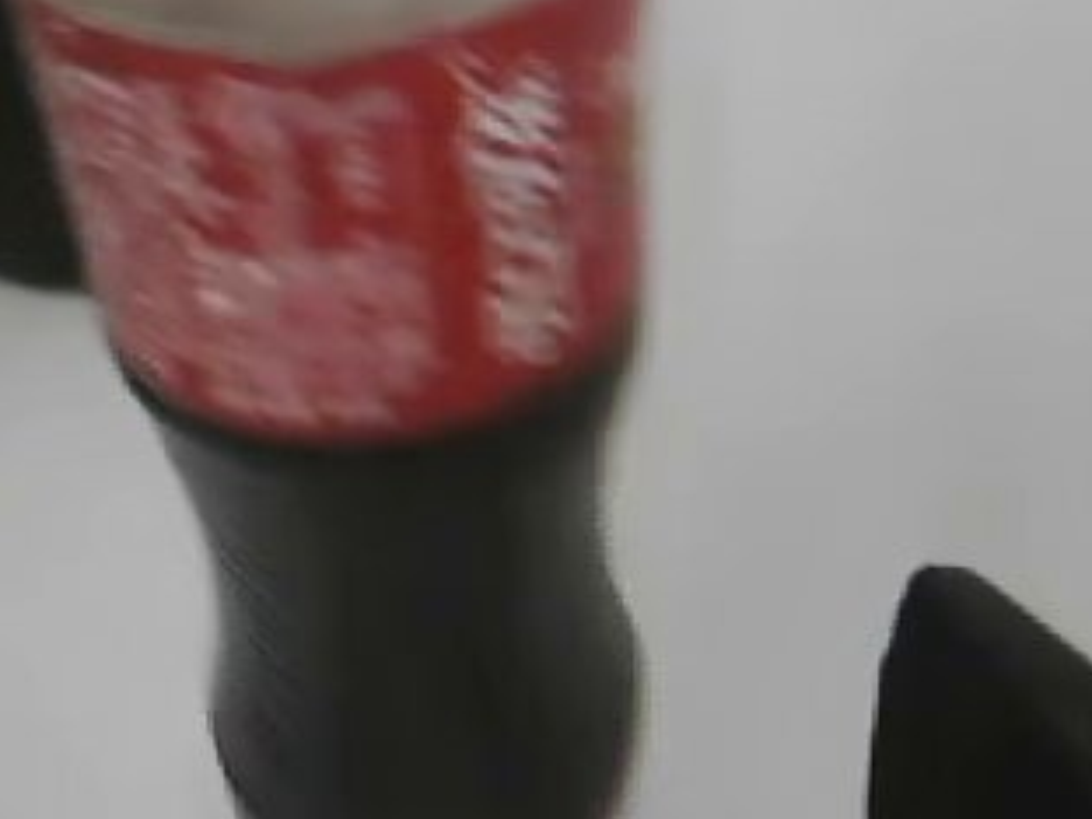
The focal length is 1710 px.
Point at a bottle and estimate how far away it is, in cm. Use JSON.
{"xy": [439, 187], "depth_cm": 14.0}
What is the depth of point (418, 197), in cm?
14.0
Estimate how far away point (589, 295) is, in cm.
16.1
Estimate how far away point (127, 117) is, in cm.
13.6
